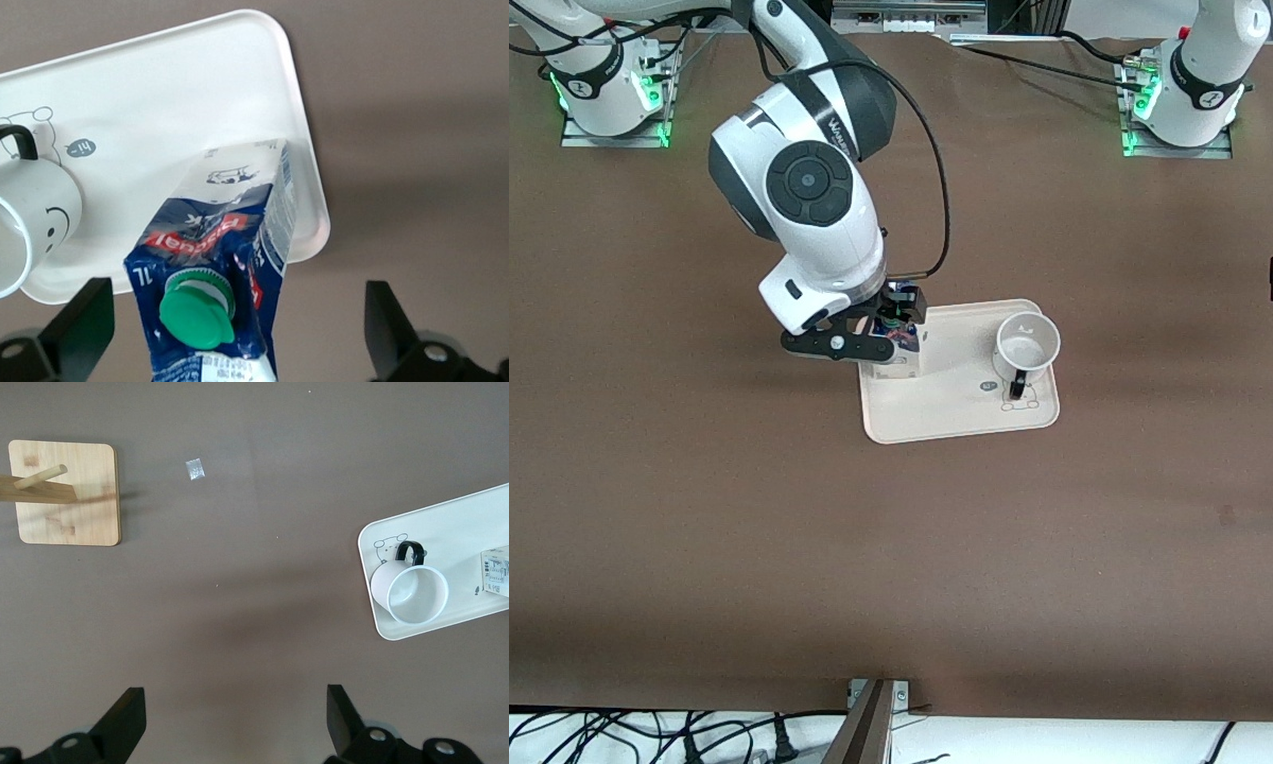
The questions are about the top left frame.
Ignoring left-right and up-down, how far ahead of the fingers along the tool axis is the carton near <213, 279>? In millimetres, please.
Answer: 20 mm.
How far left or right of the fingertips is the carton near <213, 279>? In millimetres, please.
Answer: Left by 14 mm.
How far the fingers are from the cup near <3, 222>? In millimetres, please.
Answer: 311 mm.
